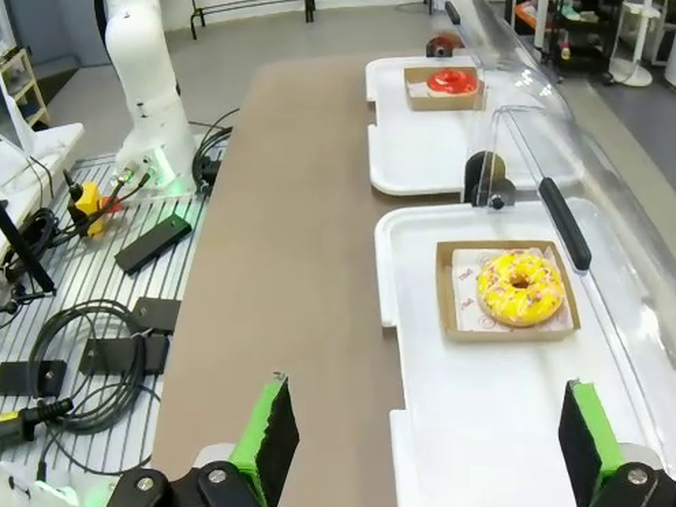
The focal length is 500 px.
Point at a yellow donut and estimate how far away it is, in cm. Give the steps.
Position in the image: (520, 291)
Edges: (478, 289), (563, 289)
Apparent span = 563 - 478 = 85 px
True span ≈ 9.3 cm
Depth = focal length * true span / apparent span = 500 * 9.3 / 85 = 54.7 cm
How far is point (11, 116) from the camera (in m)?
0.795
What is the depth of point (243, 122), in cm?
85.7
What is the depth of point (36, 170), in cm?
92.3
